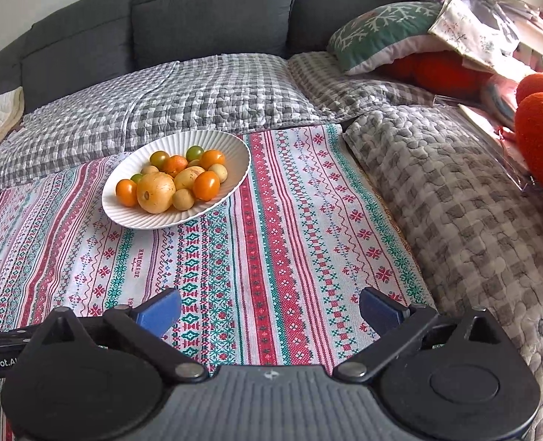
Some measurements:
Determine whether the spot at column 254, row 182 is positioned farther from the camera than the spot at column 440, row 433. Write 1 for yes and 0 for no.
1
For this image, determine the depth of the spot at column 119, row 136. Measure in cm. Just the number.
44.9
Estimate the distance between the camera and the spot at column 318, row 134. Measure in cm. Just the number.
41.7
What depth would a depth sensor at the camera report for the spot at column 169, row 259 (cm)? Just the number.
29.5
